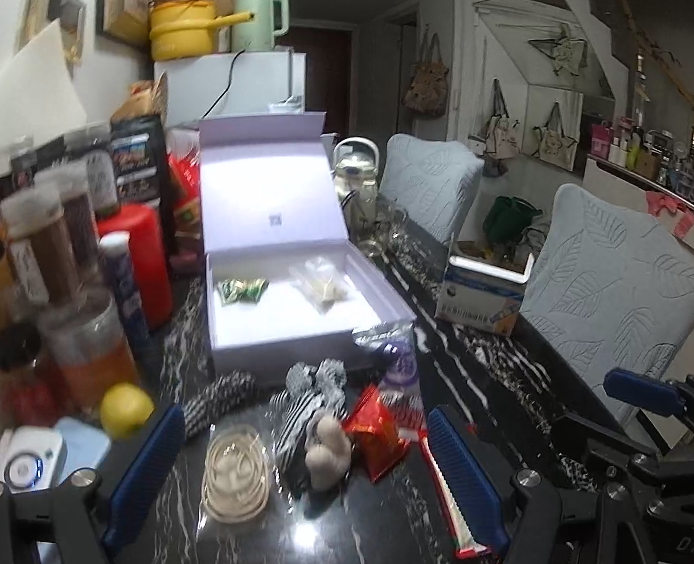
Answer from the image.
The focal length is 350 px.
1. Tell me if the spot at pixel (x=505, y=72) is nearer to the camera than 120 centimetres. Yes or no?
no
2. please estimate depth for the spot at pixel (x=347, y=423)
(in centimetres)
27.0 centimetres
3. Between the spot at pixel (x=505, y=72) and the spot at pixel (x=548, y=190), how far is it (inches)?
33.8 inches
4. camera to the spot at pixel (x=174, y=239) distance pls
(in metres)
0.511 metres
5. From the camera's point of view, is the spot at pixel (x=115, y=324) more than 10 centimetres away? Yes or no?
yes
